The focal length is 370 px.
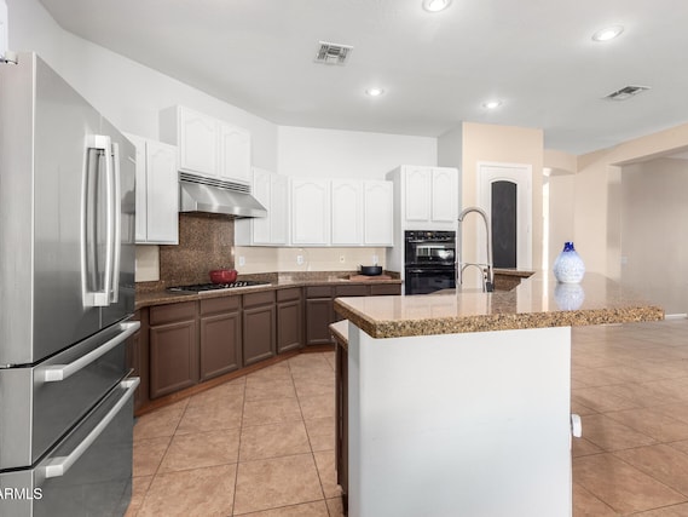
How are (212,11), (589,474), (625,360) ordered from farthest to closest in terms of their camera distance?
1. (625,360)
2. (212,11)
3. (589,474)

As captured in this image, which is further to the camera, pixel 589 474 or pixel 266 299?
pixel 266 299

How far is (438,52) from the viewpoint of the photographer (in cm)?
322

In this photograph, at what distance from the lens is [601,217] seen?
6.28 metres

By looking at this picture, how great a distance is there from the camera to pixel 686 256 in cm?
696

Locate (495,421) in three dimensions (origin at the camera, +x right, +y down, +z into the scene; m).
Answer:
(0.50, 0.54, 1.22)

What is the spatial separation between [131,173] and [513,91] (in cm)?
387

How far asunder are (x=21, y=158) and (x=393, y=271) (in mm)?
4313

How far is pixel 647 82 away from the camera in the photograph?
3793mm

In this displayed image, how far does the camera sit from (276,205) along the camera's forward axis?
15.0 feet

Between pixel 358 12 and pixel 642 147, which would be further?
pixel 642 147

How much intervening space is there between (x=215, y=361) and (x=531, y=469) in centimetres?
282

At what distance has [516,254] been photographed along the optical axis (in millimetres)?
5184

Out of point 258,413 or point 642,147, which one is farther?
point 642,147

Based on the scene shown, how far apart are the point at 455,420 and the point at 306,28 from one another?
9.66 ft

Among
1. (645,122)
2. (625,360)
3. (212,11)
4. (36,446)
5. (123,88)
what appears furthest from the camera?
(645,122)

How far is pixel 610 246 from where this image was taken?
6.23 meters

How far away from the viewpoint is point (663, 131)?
534 cm

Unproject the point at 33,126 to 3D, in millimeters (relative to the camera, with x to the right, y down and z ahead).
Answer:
(-906, -384, 1080)

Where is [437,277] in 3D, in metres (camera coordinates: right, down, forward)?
(1.22, 0.25, 4.87)

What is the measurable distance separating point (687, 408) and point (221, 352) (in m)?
3.89

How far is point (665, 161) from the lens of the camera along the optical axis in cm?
685

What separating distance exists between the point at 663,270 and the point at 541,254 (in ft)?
11.2
